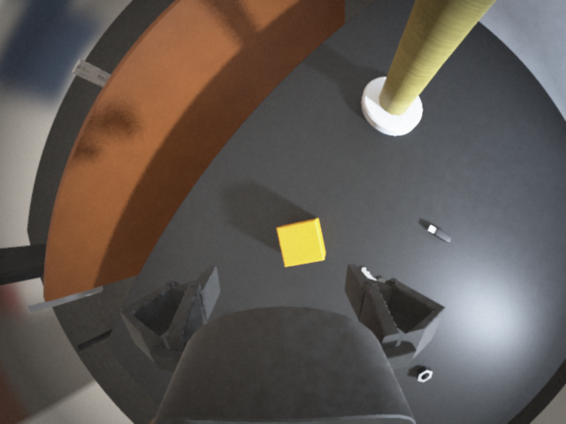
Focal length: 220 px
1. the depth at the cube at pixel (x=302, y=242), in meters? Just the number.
0.255
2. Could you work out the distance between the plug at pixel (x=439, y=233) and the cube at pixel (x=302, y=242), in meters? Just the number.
0.192
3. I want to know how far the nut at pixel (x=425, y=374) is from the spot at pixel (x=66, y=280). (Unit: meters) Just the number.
0.912
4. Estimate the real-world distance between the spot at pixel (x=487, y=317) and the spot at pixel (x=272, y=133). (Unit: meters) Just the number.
0.481
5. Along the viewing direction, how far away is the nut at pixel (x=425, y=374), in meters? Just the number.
0.252
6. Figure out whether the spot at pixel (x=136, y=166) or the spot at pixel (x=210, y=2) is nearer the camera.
spot at pixel (x=210, y=2)
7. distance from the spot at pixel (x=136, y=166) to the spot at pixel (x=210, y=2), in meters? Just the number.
0.397
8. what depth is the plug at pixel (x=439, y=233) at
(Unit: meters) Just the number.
0.250
